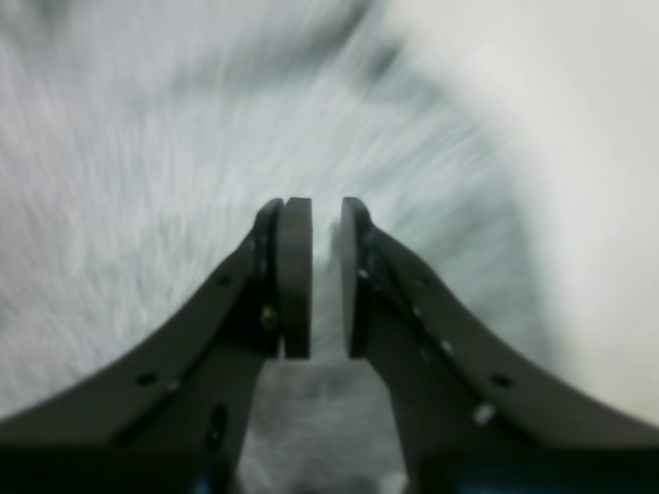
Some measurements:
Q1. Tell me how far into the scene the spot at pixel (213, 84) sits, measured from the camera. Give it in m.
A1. Roughly 0.157 metres.

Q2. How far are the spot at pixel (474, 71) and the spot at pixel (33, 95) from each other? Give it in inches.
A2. That's roughly 7.2 inches.

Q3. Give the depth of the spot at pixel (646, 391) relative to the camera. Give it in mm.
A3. Roughly 159 millimetres from the viewpoint.

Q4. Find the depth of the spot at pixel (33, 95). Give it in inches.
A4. Its depth is about 6.1 inches.

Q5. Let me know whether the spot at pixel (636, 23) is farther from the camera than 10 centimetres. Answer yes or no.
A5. Yes.

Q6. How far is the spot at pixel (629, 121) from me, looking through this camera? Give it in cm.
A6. I'd say 16.3 centimetres.

